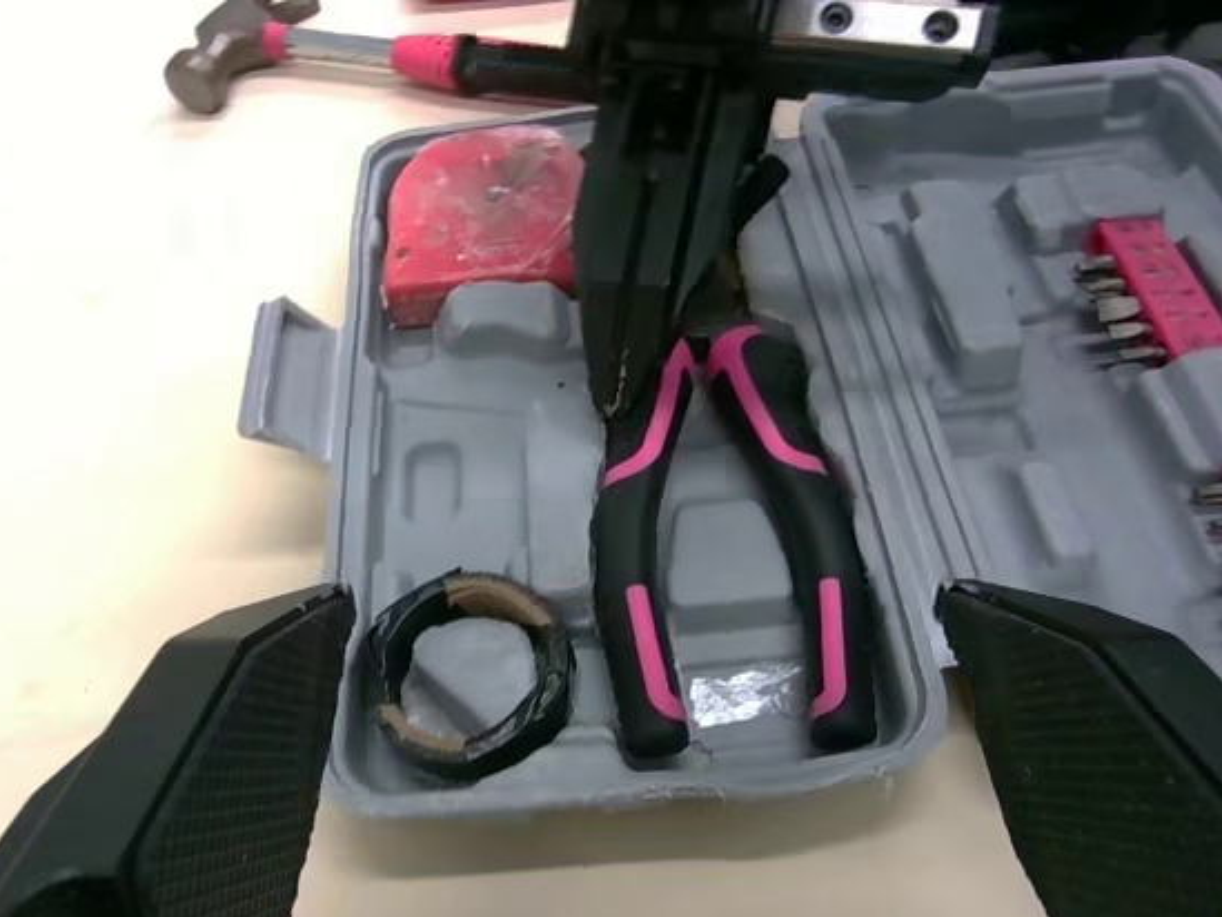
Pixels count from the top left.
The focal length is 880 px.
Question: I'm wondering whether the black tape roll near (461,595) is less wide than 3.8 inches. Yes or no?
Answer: yes

